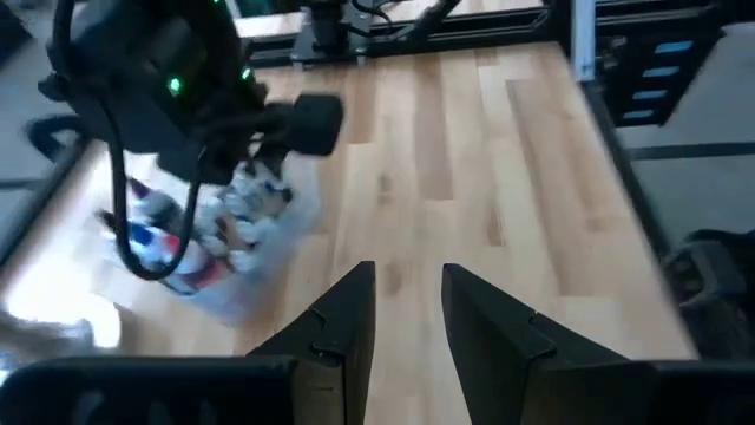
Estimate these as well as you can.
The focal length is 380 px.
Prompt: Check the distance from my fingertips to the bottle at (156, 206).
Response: 34.4 cm.

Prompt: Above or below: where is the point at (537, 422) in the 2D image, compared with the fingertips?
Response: Below.

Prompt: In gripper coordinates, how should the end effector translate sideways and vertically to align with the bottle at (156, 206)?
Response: Left 22.8 cm, down 6.0 cm.

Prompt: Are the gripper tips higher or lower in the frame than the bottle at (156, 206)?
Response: Lower.

